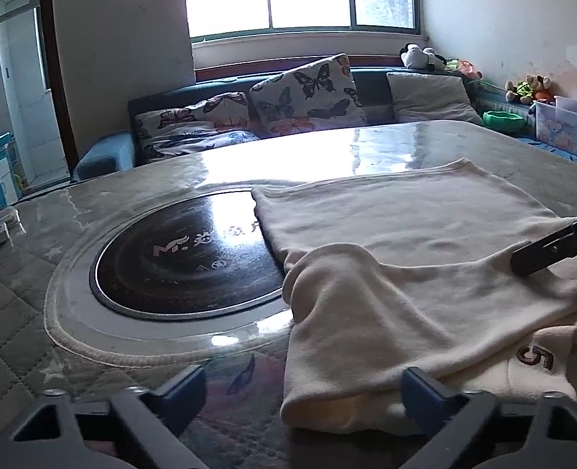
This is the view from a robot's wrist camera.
From where the picture was taken, the point at (307, 17) is about 267.9 centimeters away.
From where the picture was taken, the point at (532, 395) is about 13.2 centimeters away.
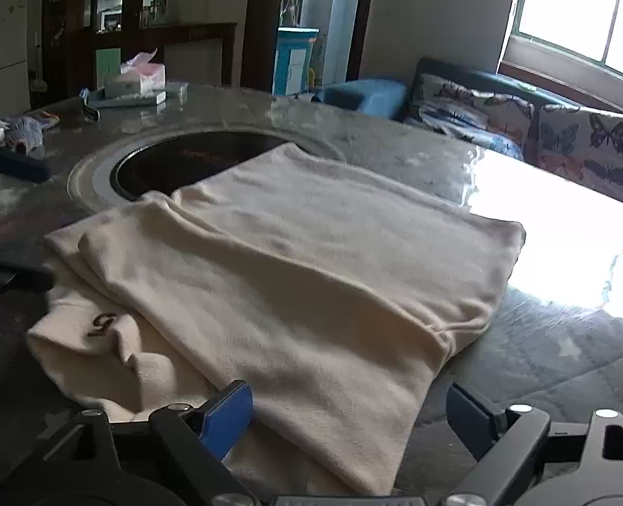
From where the picture was taken, the point at (187, 455) is about 6.7 centimeters away.
From where the picture was taken, the point at (229, 284) is about 23.1 centimeters away.
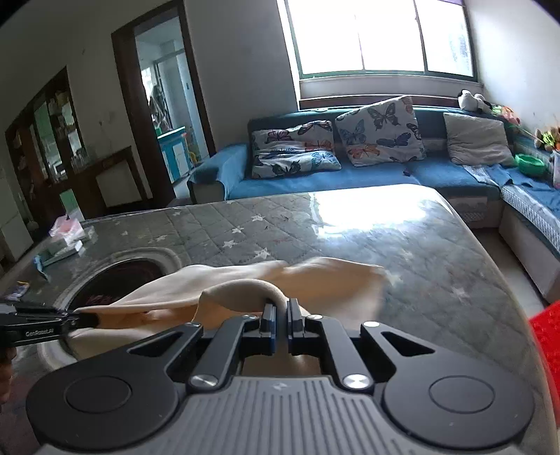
From where the picture was taken, the point at (273, 120) is about 184.6 centimeters away.
From where the picture was taken, the point at (314, 137) is about 173.2 centimeters away.
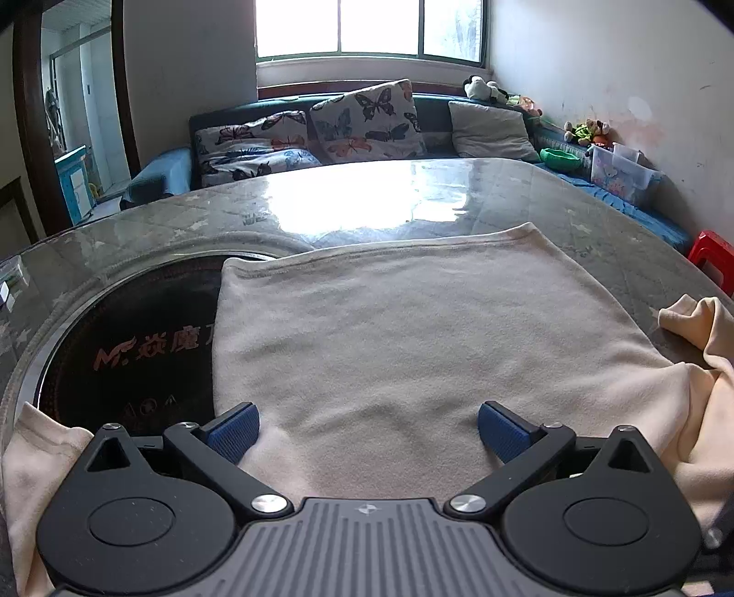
From where the picture was taken, the point at (198, 149) is about 144.4 centimeters away.
From where the picture was taken, the point at (458, 470) is about 13.6 centimeters away.
